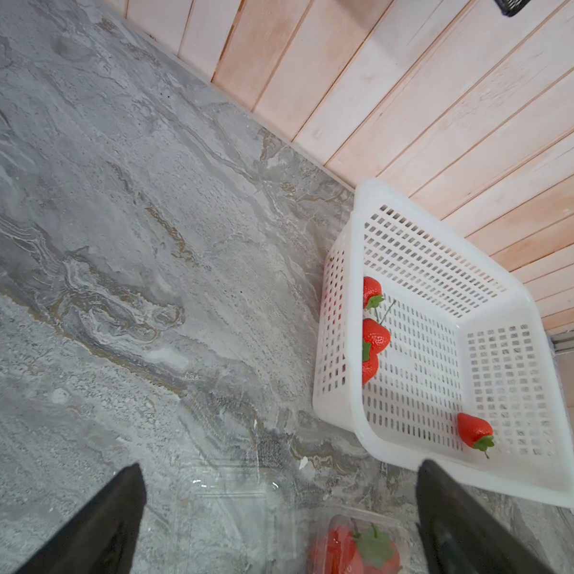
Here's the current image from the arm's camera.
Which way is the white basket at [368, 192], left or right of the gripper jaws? right
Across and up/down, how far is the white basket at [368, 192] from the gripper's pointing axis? 9.0 centimeters right / 2.7 centimeters up
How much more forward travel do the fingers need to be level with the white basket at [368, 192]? ~27.0 centimeters
